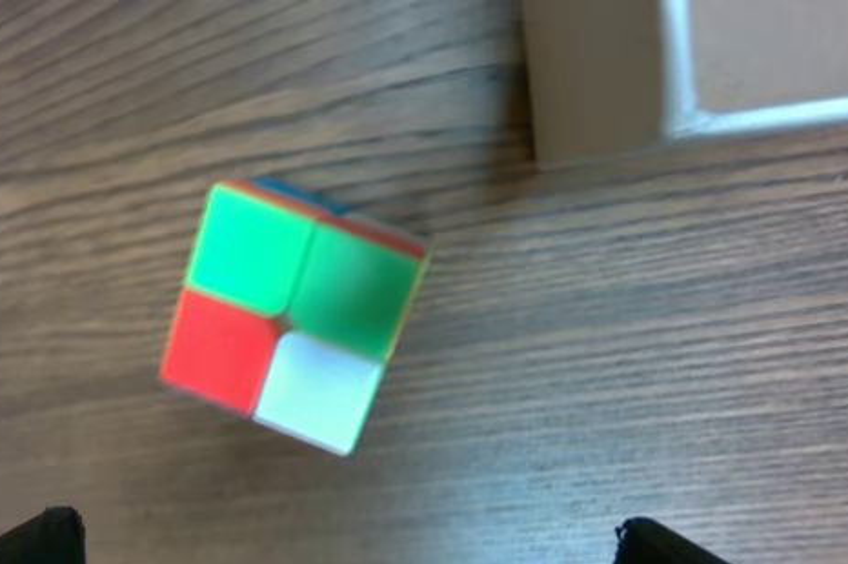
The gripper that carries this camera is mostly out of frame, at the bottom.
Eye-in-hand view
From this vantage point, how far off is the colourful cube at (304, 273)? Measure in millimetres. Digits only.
129
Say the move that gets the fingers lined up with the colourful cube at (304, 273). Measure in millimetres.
left: 10 and up: 26
